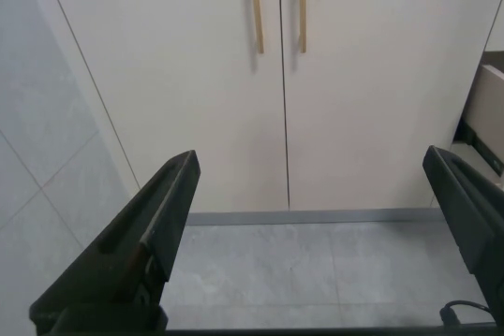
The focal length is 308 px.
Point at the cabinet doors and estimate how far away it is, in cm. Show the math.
Location: (366, 93)
Edges: (286, 104), (463, 104)
Apparent size = 463 - 286 = 177 px
Real size ≈ 40.7 cm
Distance from the camera = focal length × real size / apparent size = 308 × 40.7 / 177 = 70.8 cm
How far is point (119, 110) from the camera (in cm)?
71.4
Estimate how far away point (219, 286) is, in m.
0.864
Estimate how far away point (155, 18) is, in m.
0.588
